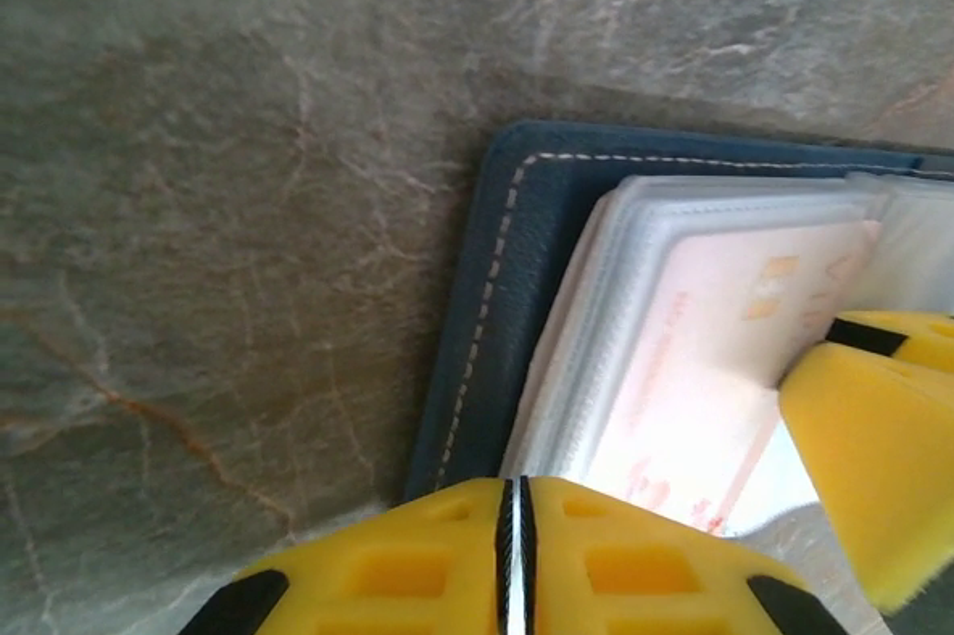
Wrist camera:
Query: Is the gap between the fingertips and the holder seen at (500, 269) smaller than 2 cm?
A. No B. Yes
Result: A
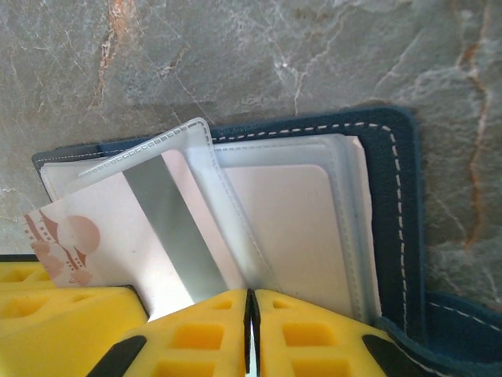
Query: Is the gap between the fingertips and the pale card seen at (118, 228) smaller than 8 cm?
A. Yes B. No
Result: A
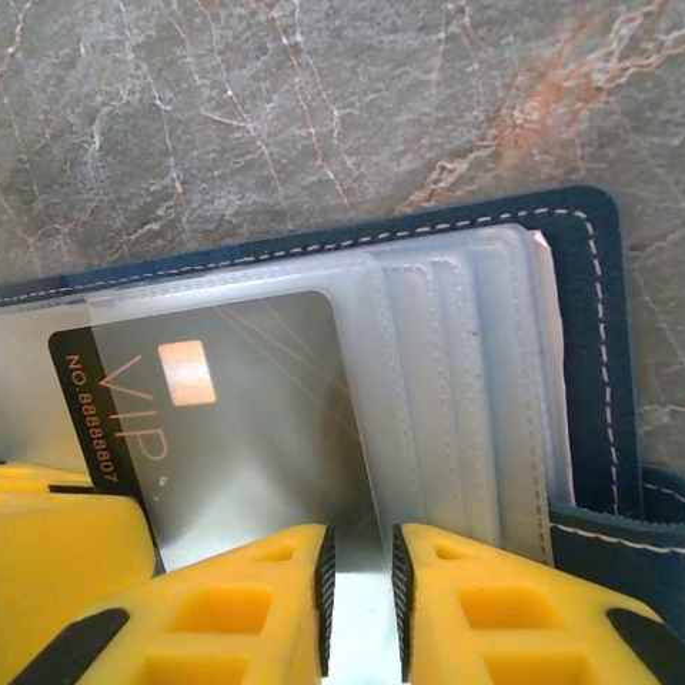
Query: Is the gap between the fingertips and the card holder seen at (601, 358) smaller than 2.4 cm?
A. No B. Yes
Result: A
